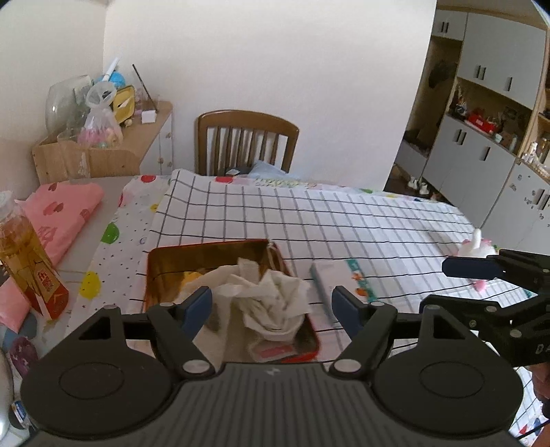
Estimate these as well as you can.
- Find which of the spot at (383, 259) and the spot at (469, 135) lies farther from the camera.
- the spot at (469, 135)
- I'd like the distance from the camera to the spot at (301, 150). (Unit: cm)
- 131 cm
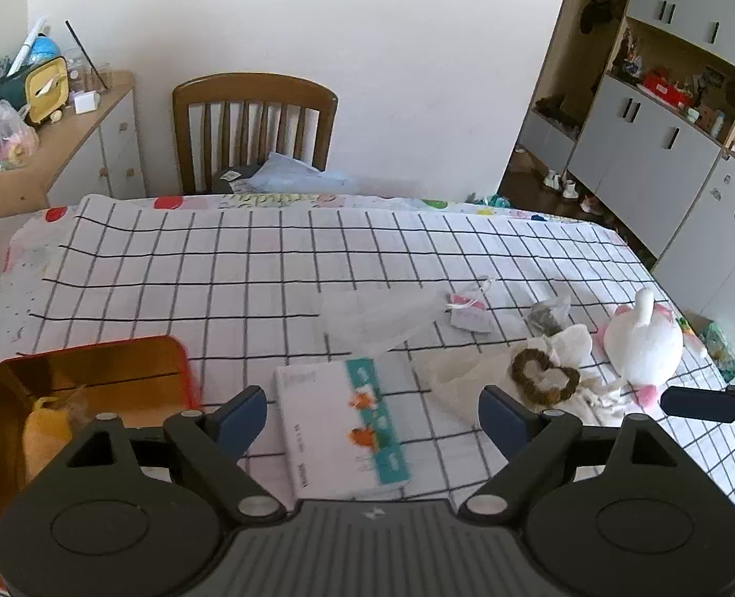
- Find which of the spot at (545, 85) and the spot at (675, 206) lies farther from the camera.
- the spot at (545, 85)
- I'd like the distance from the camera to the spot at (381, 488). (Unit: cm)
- 26 cm
